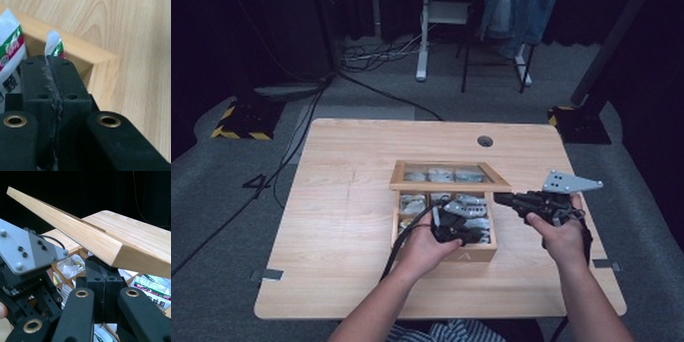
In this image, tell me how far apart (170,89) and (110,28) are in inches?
2.98

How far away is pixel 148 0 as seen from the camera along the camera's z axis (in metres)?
0.315

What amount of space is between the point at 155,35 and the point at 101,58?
0.573 feet

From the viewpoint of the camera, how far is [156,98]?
0.778 ft

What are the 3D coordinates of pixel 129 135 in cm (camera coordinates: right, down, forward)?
(1.0, 1.3, 7.2)

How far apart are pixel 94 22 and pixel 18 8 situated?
0.236 ft

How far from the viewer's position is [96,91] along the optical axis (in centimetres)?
11.1

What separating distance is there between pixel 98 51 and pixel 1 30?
44 millimetres

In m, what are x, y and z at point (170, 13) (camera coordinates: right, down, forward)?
(0.088, -0.078, 0.319)

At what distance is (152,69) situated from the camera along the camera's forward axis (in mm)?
256

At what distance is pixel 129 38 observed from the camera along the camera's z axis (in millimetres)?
267

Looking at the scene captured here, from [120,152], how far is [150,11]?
10.39 inches

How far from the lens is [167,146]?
21.4cm

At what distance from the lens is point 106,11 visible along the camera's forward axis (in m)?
0.276

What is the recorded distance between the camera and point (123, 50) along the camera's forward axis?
0.253 metres

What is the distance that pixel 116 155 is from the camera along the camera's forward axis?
0.209 feet

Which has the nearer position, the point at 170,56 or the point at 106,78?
the point at 106,78

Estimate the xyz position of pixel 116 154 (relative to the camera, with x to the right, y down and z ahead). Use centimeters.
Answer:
(0.7, 1.6, 6.4)
